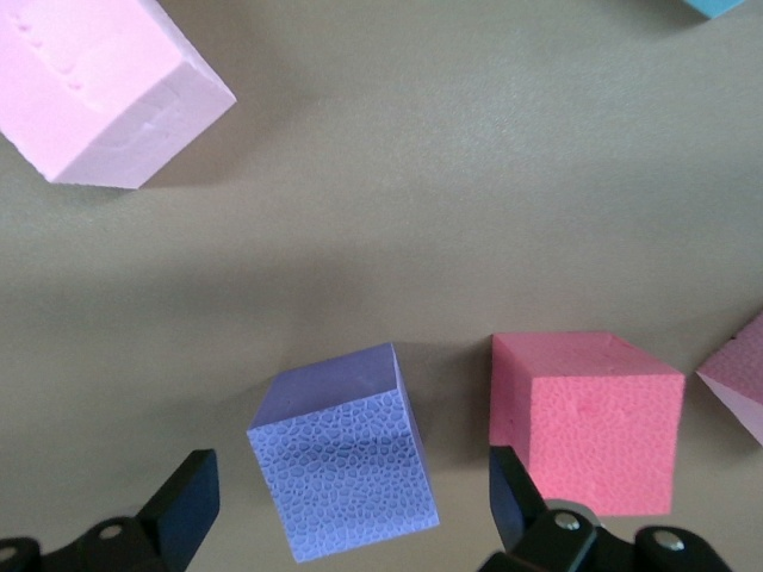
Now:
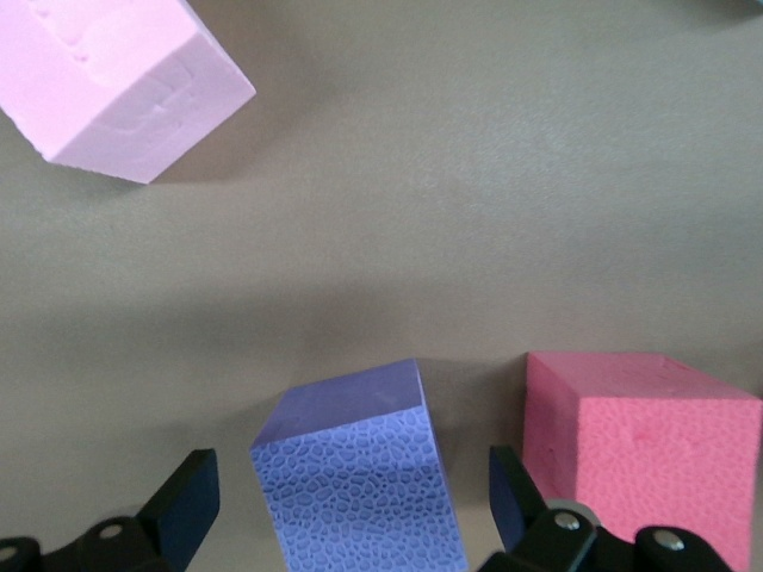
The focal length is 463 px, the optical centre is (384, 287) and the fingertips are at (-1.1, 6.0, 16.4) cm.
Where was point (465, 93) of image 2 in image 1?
[432, 98]
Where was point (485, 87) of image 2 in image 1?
[451, 93]
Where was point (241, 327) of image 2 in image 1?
[232, 318]
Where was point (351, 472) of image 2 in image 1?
[337, 447]
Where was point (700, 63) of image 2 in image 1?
[646, 69]
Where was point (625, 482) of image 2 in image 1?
[570, 446]
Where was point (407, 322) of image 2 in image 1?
[383, 310]
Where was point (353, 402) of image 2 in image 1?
[337, 386]
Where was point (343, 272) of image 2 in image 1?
[325, 266]
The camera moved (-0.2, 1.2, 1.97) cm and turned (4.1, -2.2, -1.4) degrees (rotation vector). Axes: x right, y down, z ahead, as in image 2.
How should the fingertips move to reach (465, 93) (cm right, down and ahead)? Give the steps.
Same point in image 1: (432, 98)
Lens distortion: small
Corrected for the turn = (432, 98) rotated by (-4.1, 2.2, 1.4) degrees = (453, 136)
Parallax in y = 136 - 93 = 43 px
Pixels from centre = 136 - 287 = -151 px
Depth = (focal length * move down - pixels from centre * move ahead) / parallax = (463 * 1.2 - (-151) * 1.97) / 43 = (555.6 - (-297.47)) / 43 = 853.07 / 43 = 19.8 cm
Right of the camera = (x - centre x) * depth / focal length = (465 - 384) * 19.8 / 463 = 3.5 cm
Down from the camera = (y - centre y) * depth / focal length = (93 - 287) * 19.8 / 463 = -8.3 cm
From the fingertips = (right, down, depth) - fingertips = (3.5, -8.3, 19.8) - (-1.1, 6.0, 16.4) = (4.6, -14.3, 3.4) cm
Between the fingers? no
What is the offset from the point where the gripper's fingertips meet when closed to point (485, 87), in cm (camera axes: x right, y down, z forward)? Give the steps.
Same point in image 1: (451, 93)
Lens distortion: small
Corrected for the turn = (451, 93) rotated by (-4.1, 2.2, 1.4) degrees = (471, 132)
Parallax in y = 132 - 87 = 45 px
Pixels from centre = 132 - 287 = -155 px
Depth = (focal length * move down - pixels from centre * move ahead) / parallax = (463 * 1.2 - (-155) * 1.97) / 45 = (555.6 - (-305.35)) / 45 = 860.95 / 45 = 19.1 cm
Right of the camera = (x - centre x) * depth / focal length = (485 - 384) * 19.1 / 463 = 4.2 cm
Down from the camera = (y - centre y) * depth / focal length = (87 - 287) * 19.1 / 463 = -8.3 cm
From the fingertips = (right, down, depth) - fingertips = (4.2, -8.3, 19.1) - (-1.1, 6.0, 16.4) = (5.3, -14.3, 2.7) cm
Between the fingers? no
